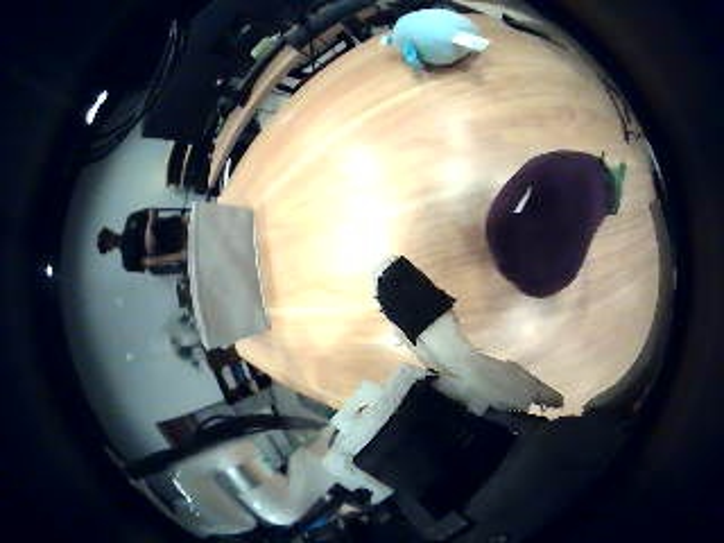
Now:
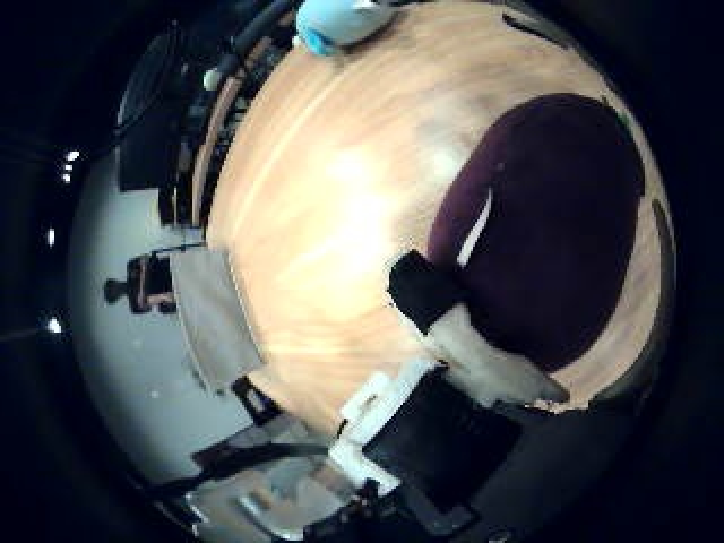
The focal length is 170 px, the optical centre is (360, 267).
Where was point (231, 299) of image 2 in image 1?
[249, 261]
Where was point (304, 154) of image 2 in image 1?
[369, 143]
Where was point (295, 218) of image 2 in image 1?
[350, 190]
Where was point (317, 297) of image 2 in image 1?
[359, 257]
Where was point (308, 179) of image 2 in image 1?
[371, 163]
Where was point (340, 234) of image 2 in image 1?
[394, 207]
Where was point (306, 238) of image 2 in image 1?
[359, 208]
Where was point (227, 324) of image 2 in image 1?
[239, 284]
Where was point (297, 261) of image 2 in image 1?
[344, 226]
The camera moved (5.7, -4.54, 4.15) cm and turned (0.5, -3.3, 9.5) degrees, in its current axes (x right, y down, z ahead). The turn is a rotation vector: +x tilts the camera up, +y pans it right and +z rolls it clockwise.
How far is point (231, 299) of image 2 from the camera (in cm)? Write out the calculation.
Match in image 1: (249, 261)
Lens distortion: too large to triangulate
Depth ≈ 35.1 cm
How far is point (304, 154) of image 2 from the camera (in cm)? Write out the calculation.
Match in image 1: (369, 143)
Lens distortion: too large to triangulate
Depth ≈ 16.1 cm
